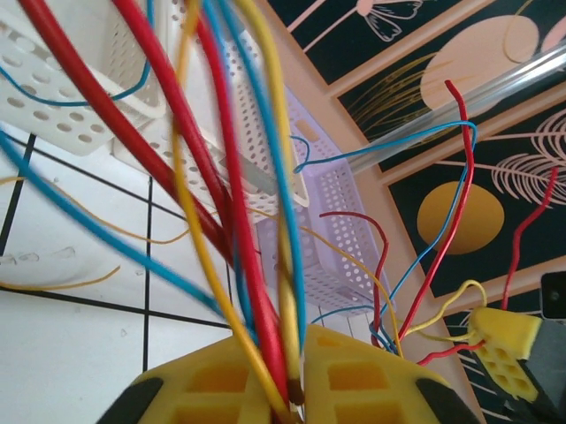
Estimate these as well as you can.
1. sideways and vertical correction to aim the gripper at the white basket near (95, 26)? Answer in metres. Roughly is fine.
Slide 0.19 m left and 0.09 m up.
2. Tell the distance of the fingers tips to the lilac perforated plastic basket near (337, 284). Answer in metres. Roughly is fine.
0.35 m from the fingertips.
3. How far back from the lens is the white basket near (95, 26)? Answer in metres. Roughly is fine.
About 0.34 m from the camera.
